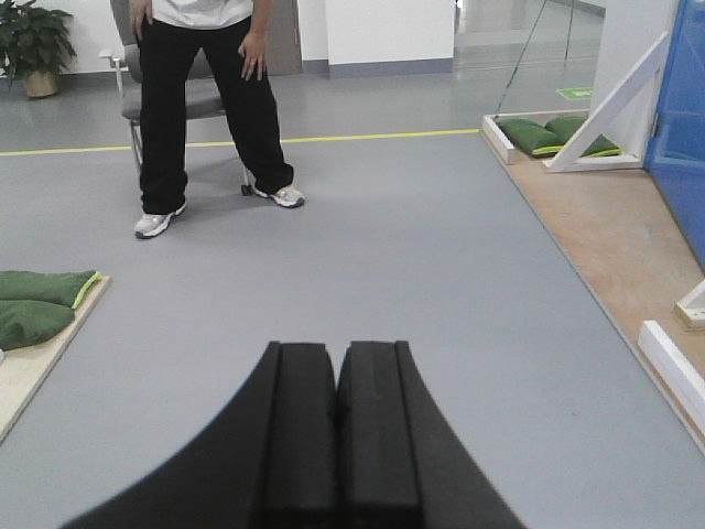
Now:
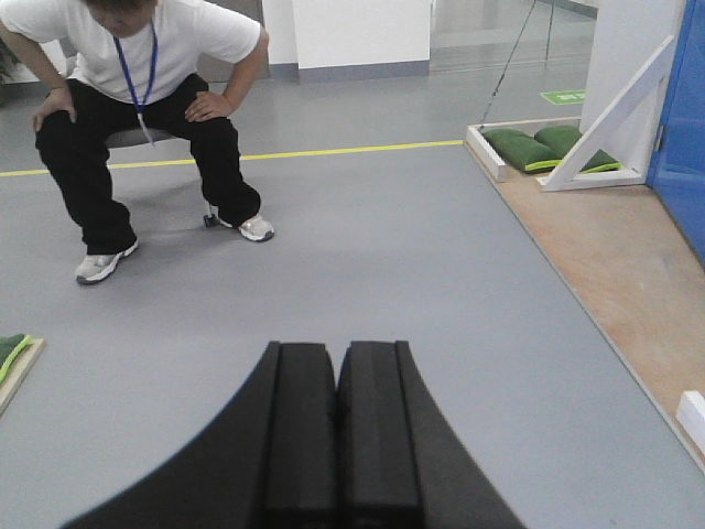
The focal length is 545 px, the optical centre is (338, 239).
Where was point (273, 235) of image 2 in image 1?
[304, 202]
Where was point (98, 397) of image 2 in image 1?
[157, 319]
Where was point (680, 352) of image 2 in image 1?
[650, 298]
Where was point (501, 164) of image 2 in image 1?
[510, 148]
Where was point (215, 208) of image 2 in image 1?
[252, 179]
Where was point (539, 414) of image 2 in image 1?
[522, 340]
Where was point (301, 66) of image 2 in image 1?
[331, 62]
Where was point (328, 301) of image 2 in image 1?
[349, 255]
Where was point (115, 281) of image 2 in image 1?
[167, 237]
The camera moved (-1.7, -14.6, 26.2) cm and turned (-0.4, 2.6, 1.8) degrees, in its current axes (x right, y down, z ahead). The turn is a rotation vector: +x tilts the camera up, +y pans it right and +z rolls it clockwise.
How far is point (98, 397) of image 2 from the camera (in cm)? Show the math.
In image 1: (157, 319)
Lens distortion: small
With the camera's turn undone = (157, 319) rotated by (0.4, -2.6, -1.8) degrees = (132, 323)
Shift in y = 323 - 397 = -74 px
Pixels from centre = 323 - 239 = 84 px
Depth = (focal length * move down - pixels from centre * move ahead) / shift = (545 * (-14.6) - 84 * 26.2) / (-74) = (-7957 - 2200.8) / (-74) = -10157.8 / (-74) = 137.3 cm
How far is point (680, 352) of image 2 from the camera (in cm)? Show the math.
In image 1: (650, 298)
Lens distortion: small
With the camera's turn undone = (650, 298) rotated by (0.4, -2.6, -1.8) degrees = (619, 284)
Shift in y = 284 - 352 = -68 px
Pixels from centre = 284 - 239 = 45 px
Depth = (focal length * move down - pixels from centre * move ahead) / shift = (545 * (-14.6) - 45 * 26.2) / (-68) = (-7957 - 1179) / (-68) = -9136 / (-68) = 134.4 cm
